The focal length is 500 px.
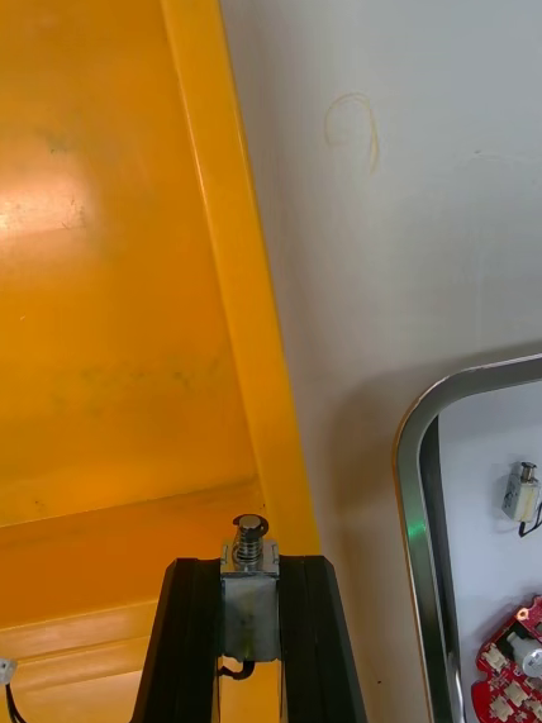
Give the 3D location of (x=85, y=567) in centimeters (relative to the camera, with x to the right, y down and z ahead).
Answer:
(-7.8, 8.6, 20.8)

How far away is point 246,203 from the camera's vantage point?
0.149 metres

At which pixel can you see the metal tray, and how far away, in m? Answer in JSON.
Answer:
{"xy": [410, 477], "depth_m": 0.217}

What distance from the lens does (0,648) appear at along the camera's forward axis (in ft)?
0.608

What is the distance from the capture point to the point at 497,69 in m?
0.205

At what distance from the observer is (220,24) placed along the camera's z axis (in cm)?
13.6

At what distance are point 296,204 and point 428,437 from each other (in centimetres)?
12.5

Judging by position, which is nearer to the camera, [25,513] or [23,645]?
[23,645]

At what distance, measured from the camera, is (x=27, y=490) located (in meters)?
0.240

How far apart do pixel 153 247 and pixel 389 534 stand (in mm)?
185

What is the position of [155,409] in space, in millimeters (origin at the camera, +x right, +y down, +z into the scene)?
(-54, 22, 233)

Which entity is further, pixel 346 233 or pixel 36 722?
pixel 36 722

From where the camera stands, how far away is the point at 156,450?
0.239 metres

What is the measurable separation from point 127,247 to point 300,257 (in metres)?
0.076

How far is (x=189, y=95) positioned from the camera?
0.140 metres

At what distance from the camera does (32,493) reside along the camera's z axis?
0.789 ft

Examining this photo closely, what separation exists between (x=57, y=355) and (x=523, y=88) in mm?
234

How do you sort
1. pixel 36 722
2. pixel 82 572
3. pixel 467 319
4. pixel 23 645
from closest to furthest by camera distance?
pixel 23 645 → pixel 82 572 → pixel 467 319 → pixel 36 722
